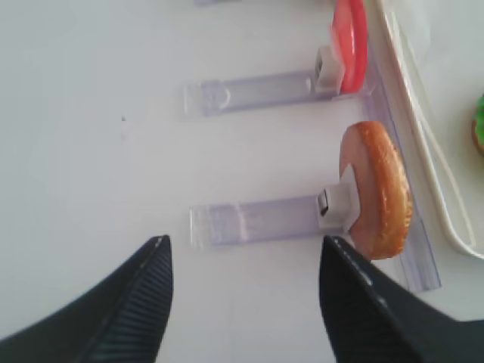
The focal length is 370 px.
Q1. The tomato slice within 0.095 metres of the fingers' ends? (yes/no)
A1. no

